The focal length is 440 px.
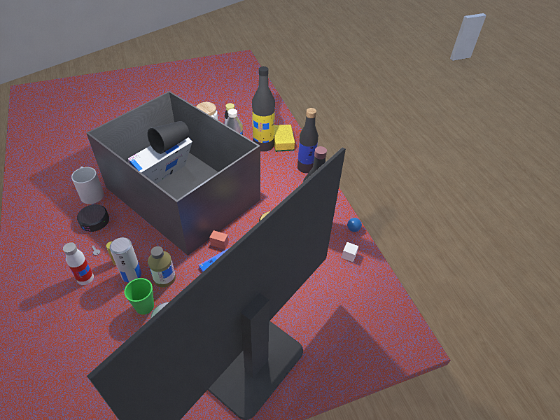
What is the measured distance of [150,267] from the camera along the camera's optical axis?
1.121m

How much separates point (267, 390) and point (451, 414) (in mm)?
1070

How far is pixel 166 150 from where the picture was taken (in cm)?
129.1

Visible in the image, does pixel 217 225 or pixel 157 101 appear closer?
pixel 217 225

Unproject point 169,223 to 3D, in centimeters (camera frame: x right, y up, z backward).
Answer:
(-30.4, -3.7, -121.3)

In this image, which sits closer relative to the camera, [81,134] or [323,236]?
[323,236]

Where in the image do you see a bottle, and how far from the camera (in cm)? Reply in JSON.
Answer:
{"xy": [161, 267], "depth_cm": 111.8}

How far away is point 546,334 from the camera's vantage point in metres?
1.950

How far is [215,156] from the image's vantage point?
4.729 feet

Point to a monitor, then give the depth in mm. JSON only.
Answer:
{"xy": [227, 317], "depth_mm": 790}

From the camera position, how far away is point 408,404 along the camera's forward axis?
1.730 m

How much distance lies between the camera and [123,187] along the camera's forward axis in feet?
4.280

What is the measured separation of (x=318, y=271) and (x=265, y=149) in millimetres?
532

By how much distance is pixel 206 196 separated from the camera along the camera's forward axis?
117.5cm

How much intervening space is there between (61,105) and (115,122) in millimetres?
561

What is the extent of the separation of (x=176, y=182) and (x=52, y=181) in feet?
1.314

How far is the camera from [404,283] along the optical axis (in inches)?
83.18

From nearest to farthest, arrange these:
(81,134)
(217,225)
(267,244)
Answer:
(267,244), (217,225), (81,134)

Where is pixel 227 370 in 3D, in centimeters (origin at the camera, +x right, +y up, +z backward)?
(-12.1, -37.1, -102.2)
